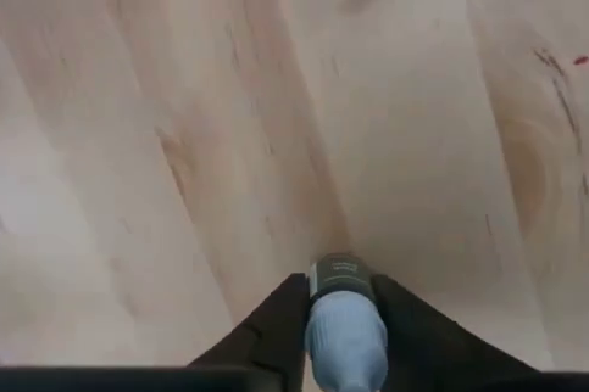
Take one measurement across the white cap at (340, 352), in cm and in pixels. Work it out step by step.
True span ~ 1.5 cm
Edges: (310, 353), (385, 351)
Apparent span = sqrt((385 - 310)**2 + (353 - 351)**2) = 75 px
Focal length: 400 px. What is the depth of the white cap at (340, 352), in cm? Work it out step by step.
Depth = focal length * true span / apparent span = 400 * 1.5 / 75 = 8.0 cm
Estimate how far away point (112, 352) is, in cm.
16.2
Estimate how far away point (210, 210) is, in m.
0.12
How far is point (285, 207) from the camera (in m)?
0.12
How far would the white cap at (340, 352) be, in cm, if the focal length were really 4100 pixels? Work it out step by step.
Depth = focal length * true span / apparent span = 4100 * 1.5 / 75 = 82.0 cm
